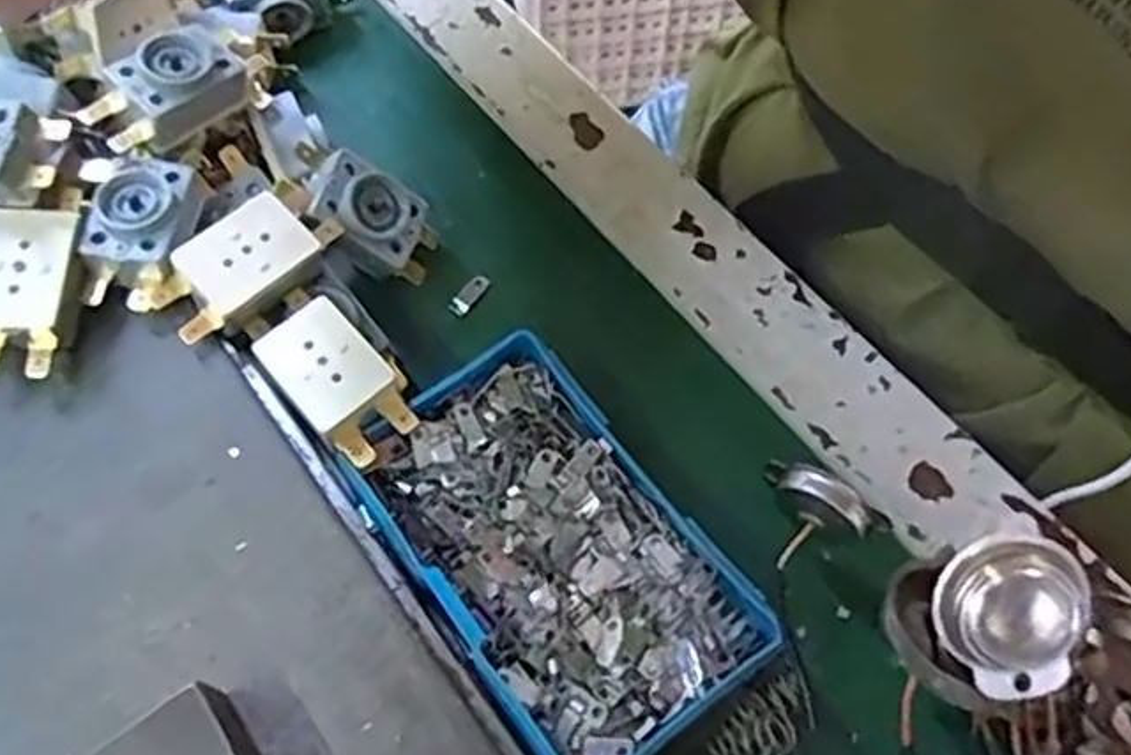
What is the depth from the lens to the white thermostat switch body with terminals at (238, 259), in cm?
30.5
